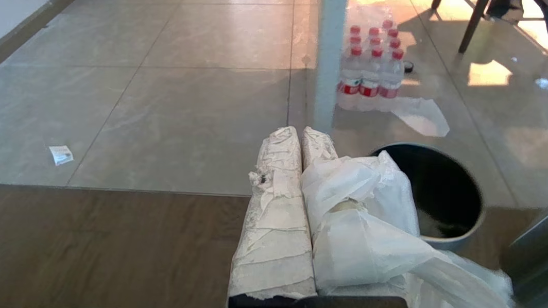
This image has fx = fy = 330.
I'm trying to figure out if the spot at pixel column 84, row 2 or the bin at column 433, row 192 is closer to the camera. Which? Format: JSON
=> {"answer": "bin at column 433, row 192"}
I'm trying to figure out if the spot at pixel column 152, row 224 or the spot at pixel column 176, row 67 is closer to the camera. Which? Format: JSON
=> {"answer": "spot at pixel column 152, row 224"}
I'm trying to figure out if the spot at pixel column 114, row 154 or the spot at pixel column 252, row 26 is closer to the camera. Which? Format: JSON
=> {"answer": "spot at pixel column 114, row 154"}
Let me know the depth of the spot at pixel column 194, row 140. Use cm. Roughly is fine. Format: JSON
=> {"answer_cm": 107}
What's the camera depth reading for the spot at pixel column 380, row 45 (cm)? Roughly is fine. Format: JSON
=> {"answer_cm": 108}
Report the point-to-point distance between the spot at pixel column 84, row 2 and the bin at column 433, row 192. Use cm. Roughly is fine. Format: JSON
=> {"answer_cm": 205}
